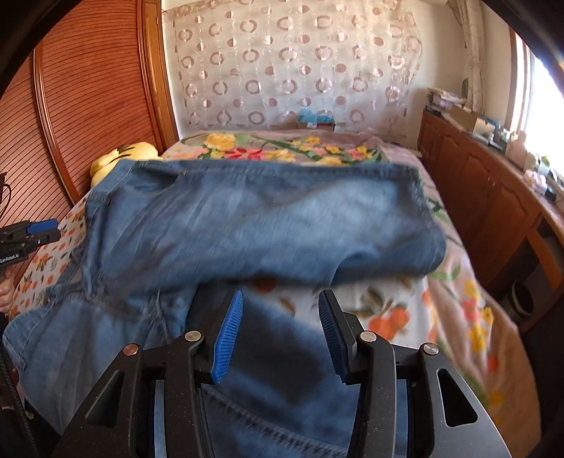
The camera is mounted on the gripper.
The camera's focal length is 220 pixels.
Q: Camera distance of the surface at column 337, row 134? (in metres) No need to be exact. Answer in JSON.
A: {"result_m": 1.12}
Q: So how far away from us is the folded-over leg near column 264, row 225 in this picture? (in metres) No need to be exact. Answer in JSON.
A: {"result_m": 0.20}
